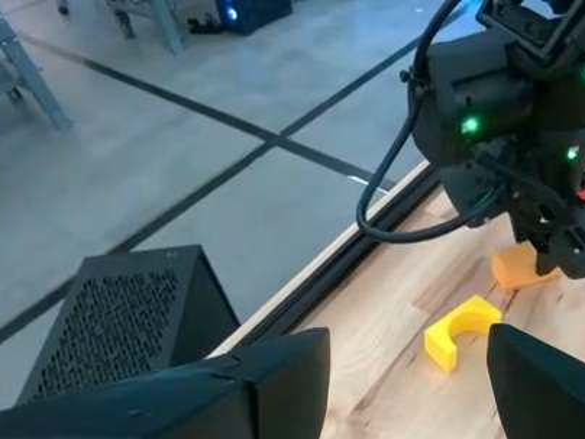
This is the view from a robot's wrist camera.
Distance from the fingertips to the yellow block at (469, 319): 30.9 cm.
